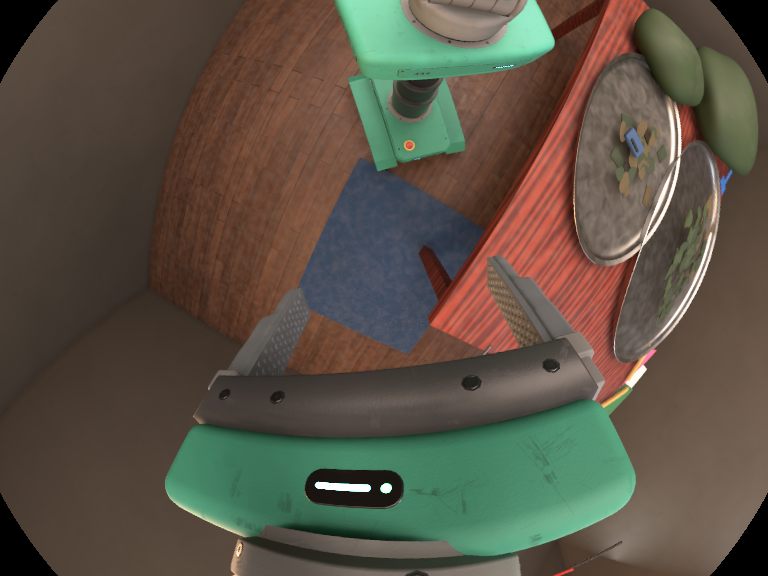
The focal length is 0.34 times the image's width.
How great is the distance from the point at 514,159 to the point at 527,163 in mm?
790

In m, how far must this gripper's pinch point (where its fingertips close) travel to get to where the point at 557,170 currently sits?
0.746

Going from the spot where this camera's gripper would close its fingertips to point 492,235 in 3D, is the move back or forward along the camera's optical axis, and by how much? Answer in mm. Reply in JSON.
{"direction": "forward", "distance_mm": 526}

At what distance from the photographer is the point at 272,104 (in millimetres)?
1115

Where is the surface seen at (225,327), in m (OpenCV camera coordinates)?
(-1.182, 0.294, 1.697)

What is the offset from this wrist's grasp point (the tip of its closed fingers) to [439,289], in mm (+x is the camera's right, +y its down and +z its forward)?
(199, 6, 801)

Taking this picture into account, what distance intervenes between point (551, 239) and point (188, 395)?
6.261 ft

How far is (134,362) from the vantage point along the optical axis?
105.0 cm

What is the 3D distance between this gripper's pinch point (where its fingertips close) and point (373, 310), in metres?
1.464

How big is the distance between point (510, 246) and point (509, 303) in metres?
0.668

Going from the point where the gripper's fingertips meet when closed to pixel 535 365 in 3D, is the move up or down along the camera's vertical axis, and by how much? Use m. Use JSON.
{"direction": "down", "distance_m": 0.019}

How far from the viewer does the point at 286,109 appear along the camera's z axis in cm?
113.4

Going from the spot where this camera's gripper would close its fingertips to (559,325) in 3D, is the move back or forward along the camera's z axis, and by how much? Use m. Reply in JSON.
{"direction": "back", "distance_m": 0.074}

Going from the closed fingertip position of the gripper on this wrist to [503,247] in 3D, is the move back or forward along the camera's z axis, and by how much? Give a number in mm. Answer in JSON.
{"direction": "forward", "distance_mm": 539}

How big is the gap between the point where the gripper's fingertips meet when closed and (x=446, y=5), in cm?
40.3

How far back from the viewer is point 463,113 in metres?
1.149

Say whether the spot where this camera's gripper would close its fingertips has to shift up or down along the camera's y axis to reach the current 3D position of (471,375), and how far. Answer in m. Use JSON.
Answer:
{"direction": "down", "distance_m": 0.021}

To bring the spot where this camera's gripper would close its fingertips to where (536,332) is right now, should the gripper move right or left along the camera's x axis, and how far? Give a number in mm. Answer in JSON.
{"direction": "right", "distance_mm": 49}

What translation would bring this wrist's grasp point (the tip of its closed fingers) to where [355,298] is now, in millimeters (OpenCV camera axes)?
(-177, 64, 1423)

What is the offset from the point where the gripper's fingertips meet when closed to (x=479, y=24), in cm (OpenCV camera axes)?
(13.1, -37.5, 6.7)
